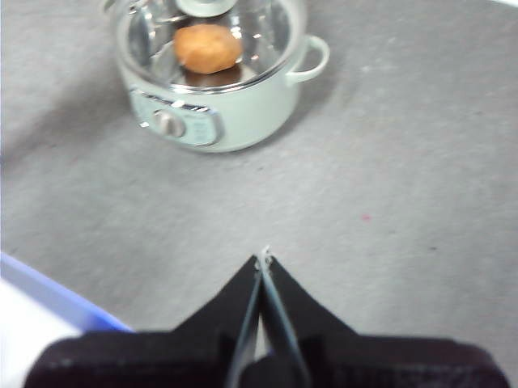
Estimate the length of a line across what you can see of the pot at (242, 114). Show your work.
Physical size ≈ 23.6 cm
Opposite edges: (121, 76), (316, 76)
Size in pixels = 316 − 121 = 195 px
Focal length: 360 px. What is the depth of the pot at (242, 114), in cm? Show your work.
Depth = focal length × physical size ÷ size in pixels = 360 × 23.6 ÷ 195 = 43.6 cm
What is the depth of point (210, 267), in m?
0.450
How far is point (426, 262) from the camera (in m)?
0.455
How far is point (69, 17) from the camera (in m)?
0.649
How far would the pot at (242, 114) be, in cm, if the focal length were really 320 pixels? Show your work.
Depth = focal length × physical size ÷ size in pixels = 320 × 23.6 ÷ 195 = 38.7 cm
